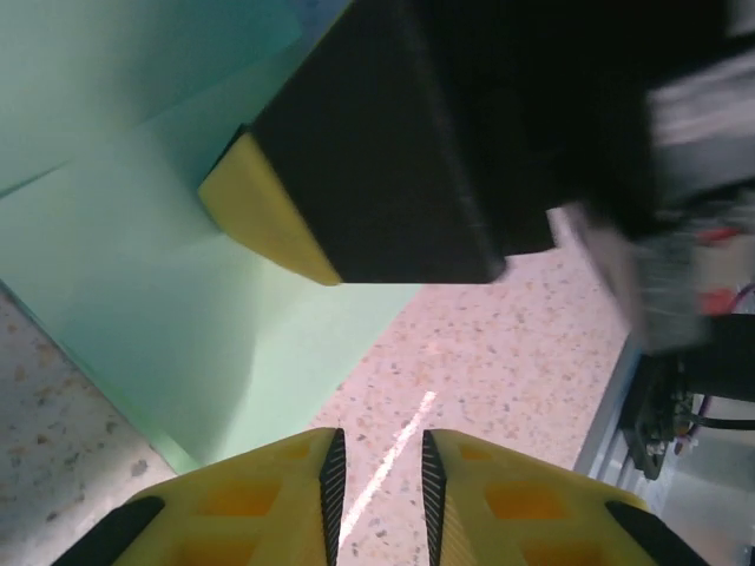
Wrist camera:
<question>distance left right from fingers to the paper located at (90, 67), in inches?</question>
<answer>left 2.5 inches</answer>
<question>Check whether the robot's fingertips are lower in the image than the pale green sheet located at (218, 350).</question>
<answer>yes</answer>
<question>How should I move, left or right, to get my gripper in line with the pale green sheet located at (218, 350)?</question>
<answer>left</answer>
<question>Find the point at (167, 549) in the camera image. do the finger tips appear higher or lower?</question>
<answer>higher</answer>
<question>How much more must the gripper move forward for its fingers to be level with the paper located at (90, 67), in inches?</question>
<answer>1.5 inches</answer>
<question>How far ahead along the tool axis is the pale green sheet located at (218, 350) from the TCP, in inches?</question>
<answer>1.1 inches</answer>
